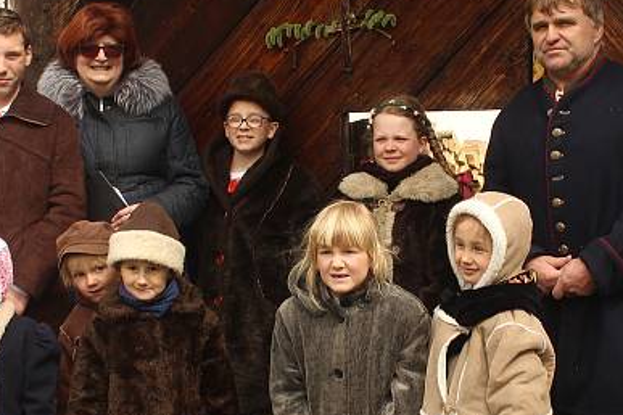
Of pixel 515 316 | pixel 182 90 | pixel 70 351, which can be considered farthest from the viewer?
pixel 182 90

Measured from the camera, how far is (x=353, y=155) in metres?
5.25

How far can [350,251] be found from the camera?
3934mm

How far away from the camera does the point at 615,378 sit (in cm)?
417

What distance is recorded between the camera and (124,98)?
4.96 m

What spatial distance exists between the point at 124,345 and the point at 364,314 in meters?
0.75

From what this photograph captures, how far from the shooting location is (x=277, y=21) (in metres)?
5.39

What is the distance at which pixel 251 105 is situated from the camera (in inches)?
191

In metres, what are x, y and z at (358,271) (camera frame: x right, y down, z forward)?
(0.13, 0.18, 3.95)

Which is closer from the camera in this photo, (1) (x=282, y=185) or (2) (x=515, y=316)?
(2) (x=515, y=316)

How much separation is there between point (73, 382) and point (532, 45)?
197 cm

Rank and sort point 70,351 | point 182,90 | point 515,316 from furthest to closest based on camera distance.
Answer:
point 182,90, point 70,351, point 515,316

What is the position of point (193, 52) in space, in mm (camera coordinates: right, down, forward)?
(-455, -602, 5560)

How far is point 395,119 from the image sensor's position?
4.49m

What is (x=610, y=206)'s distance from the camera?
426 cm

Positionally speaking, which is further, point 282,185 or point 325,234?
point 282,185

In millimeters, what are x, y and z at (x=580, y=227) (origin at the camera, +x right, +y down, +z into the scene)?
(816, 61, 4299)

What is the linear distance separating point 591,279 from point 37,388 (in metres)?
1.70

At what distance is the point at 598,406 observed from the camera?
4.20 meters

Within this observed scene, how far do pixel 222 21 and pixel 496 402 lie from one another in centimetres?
233

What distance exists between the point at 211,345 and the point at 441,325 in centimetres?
79

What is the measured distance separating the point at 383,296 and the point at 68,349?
1179mm
